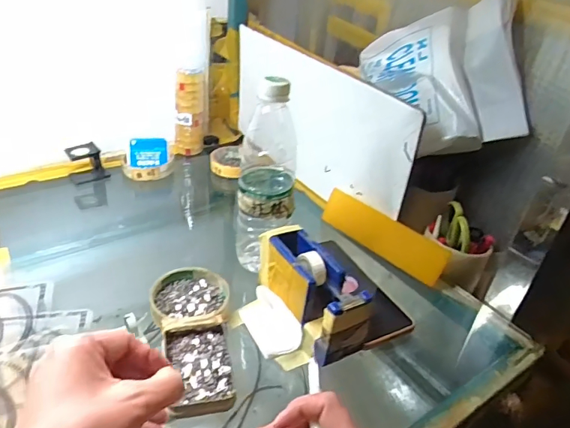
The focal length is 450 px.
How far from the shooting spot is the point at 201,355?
41.9 cm

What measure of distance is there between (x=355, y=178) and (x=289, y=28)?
1.522 ft

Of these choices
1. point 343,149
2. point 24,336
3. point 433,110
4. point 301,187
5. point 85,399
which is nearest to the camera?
point 85,399

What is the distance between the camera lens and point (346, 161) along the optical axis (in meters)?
0.653

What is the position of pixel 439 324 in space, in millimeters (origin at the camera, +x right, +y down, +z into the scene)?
(229, 164, 671)

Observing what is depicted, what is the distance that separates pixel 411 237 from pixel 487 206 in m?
0.132

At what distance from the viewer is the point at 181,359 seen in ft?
1.356

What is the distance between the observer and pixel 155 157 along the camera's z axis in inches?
28.60

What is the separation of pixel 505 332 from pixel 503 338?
0.034 feet

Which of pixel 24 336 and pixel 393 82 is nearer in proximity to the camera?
pixel 24 336

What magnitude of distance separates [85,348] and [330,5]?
77.0 centimetres

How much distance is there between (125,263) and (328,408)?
65.3 cm

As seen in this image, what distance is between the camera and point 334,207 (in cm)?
64.3

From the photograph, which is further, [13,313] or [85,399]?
[13,313]

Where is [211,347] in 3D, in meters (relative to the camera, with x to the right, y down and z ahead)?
(-0.072, 0.129, 0.430)

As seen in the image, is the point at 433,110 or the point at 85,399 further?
the point at 433,110

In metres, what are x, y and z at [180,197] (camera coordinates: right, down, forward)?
(-0.205, -0.033, 0.866)

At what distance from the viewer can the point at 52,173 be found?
0.693 meters

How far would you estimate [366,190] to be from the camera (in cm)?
62.9

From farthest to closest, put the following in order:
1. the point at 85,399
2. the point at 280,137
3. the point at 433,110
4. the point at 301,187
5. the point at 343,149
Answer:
the point at 301,187 > the point at 343,149 > the point at 433,110 > the point at 280,137 > the point at 85,399

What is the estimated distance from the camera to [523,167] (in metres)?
0.555

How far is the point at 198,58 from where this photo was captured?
819mm

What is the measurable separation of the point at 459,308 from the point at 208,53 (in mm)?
602
